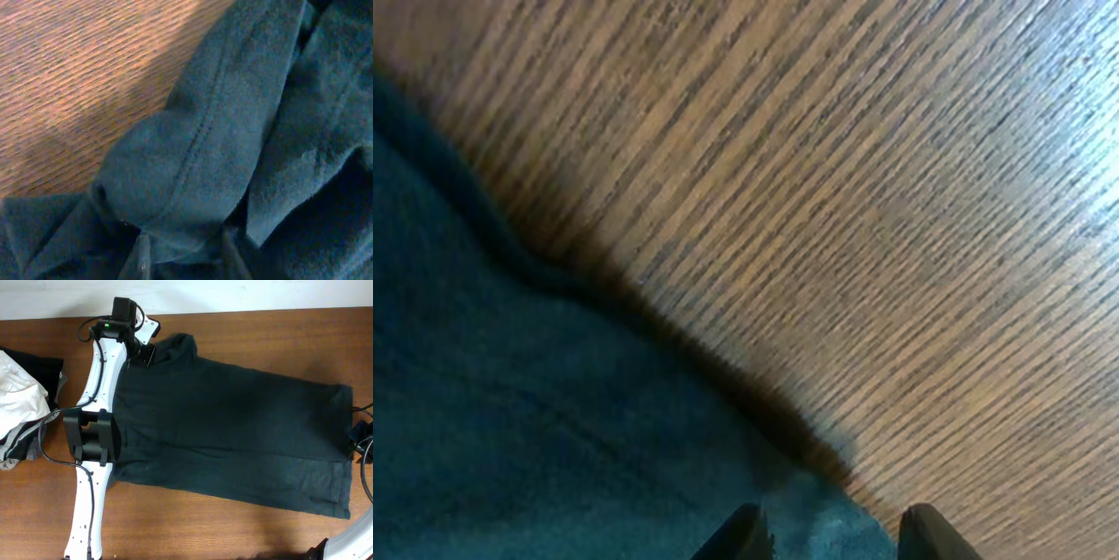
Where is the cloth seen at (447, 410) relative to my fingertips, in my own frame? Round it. 2 inches left / 1 inch up / 0 inches forward
